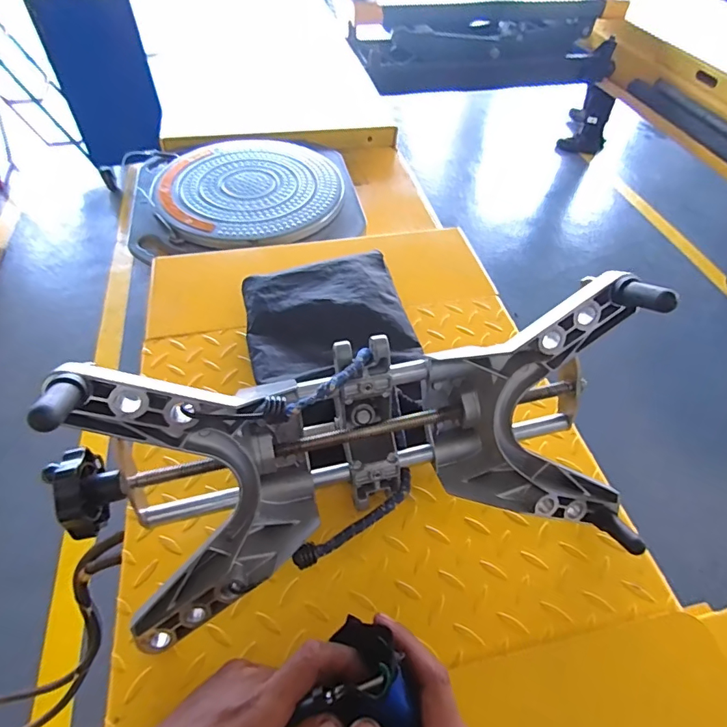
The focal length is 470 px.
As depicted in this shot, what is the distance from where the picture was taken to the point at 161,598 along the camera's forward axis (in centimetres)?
37.3

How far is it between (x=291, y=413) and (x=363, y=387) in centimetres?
9.0

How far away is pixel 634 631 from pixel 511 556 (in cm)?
11.5

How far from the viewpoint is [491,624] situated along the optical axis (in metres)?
0.411

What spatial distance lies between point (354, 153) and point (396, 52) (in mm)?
856

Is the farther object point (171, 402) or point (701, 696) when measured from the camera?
point (701, 696)

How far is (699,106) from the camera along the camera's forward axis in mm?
1411

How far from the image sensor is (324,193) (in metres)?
0.851

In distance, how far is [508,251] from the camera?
8.700ft

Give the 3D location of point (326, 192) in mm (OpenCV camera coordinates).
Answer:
(-68, -311, 849)

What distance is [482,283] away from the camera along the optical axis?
0.709m

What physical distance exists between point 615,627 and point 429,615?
16.5 centimetres

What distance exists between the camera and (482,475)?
0.449 m

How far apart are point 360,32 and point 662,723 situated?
1.908 metres

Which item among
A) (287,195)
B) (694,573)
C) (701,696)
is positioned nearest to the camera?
(701,696)

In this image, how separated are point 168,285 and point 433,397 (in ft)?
1.424

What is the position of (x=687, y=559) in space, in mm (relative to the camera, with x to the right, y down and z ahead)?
(1165, 706, 1676)

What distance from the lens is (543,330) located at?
37.2 cm

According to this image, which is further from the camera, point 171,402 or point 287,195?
point 287,195

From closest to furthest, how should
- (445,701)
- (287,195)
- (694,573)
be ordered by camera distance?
(445,701), (287,195), (694,573)

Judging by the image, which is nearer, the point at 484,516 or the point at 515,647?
the point at 515,647

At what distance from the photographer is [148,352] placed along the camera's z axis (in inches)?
23.10

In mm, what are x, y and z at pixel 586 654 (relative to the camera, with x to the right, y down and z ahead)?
(192, 251, 401)
